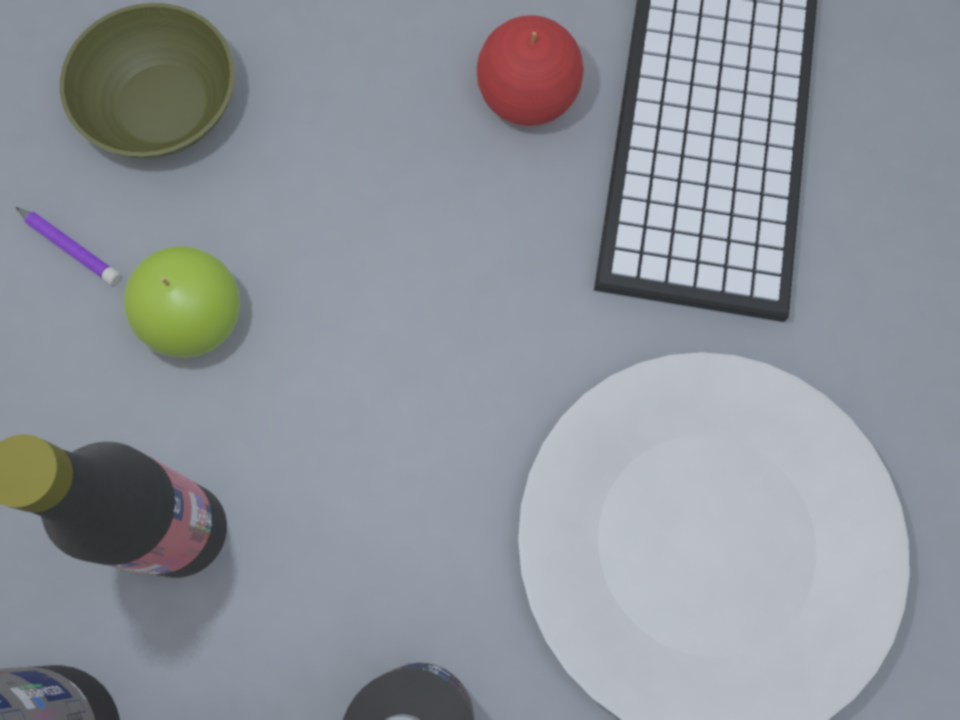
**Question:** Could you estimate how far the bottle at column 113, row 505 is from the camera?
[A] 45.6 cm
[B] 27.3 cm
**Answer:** [A]

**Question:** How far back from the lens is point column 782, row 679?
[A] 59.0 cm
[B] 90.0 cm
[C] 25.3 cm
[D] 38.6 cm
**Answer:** [A]

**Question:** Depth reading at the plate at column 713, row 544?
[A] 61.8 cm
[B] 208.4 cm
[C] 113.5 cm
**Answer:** [A]

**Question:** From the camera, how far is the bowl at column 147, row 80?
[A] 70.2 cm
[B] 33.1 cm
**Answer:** [A]

